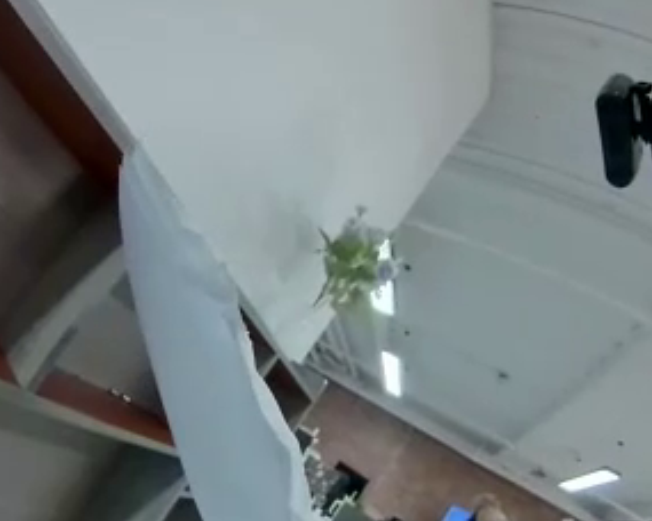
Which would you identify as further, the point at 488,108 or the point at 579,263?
the point at 579,263

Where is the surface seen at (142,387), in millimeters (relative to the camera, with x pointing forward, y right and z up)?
(480, -293, -190)

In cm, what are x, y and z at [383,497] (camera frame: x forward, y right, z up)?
(442.8, 97.9, -350.7)

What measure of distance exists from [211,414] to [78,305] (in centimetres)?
23.4

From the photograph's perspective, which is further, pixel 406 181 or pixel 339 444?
pixel 339 444

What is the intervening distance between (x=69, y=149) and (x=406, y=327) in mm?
3797

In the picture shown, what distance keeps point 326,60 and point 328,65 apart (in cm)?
1.0

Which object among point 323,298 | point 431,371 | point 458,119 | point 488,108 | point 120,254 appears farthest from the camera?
point 431,371

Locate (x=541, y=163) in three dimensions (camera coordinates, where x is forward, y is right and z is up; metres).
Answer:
(1.790, 1.119, 0.562)

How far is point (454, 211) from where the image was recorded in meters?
2.394

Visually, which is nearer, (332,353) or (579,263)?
(579,263)

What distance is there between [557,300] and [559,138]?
1.197 m

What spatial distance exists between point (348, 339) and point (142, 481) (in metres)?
4.530

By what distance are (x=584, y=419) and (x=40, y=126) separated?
4.149 meters

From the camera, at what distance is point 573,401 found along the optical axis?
2.798 m

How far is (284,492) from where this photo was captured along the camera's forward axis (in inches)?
3.71

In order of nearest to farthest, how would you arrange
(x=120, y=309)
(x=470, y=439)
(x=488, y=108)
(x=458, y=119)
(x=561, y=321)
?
(x=120, y=309) → (x=458, y=119) → (x=488, y=108) → (x=561, y=321) → (x=470, y=439)

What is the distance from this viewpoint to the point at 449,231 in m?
2.527

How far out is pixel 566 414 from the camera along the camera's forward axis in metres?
2.982

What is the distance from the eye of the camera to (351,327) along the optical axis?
4.557 meters

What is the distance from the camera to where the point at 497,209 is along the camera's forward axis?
2160 mm

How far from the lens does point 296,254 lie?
747 millimetres

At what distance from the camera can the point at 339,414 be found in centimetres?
534.4
